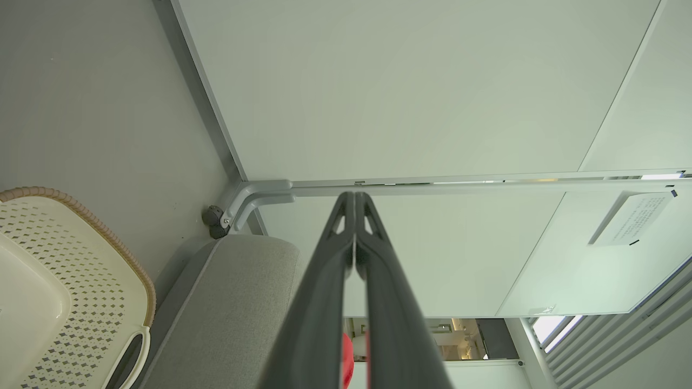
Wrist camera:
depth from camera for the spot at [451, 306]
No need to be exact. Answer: 56 inches
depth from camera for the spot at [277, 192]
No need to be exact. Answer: 39 inches
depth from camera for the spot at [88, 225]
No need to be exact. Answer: 14 inches
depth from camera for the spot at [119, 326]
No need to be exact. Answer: 16 inches
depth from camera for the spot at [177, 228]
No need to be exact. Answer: 28 inches
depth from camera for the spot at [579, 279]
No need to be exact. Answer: 49 inches
